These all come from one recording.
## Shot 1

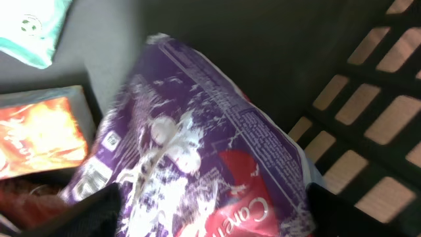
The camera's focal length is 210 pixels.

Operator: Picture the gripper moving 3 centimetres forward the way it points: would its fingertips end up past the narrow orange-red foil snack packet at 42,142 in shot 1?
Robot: No
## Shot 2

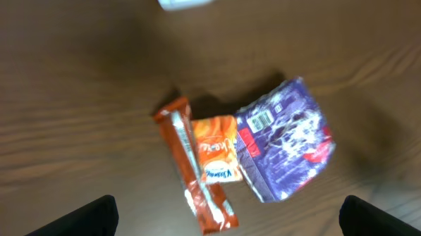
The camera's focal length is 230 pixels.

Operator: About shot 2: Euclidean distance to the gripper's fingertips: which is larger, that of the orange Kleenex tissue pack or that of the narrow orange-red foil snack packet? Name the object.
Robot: narrow orange-red foil snack packet
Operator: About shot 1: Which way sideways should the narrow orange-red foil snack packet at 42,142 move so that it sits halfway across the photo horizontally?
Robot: right
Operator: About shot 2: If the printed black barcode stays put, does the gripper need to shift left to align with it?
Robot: No
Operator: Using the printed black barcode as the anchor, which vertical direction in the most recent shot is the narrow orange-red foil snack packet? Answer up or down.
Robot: down
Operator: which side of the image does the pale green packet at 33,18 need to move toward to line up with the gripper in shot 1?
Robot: right
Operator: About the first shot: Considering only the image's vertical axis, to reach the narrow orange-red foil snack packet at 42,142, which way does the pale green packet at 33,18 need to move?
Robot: down
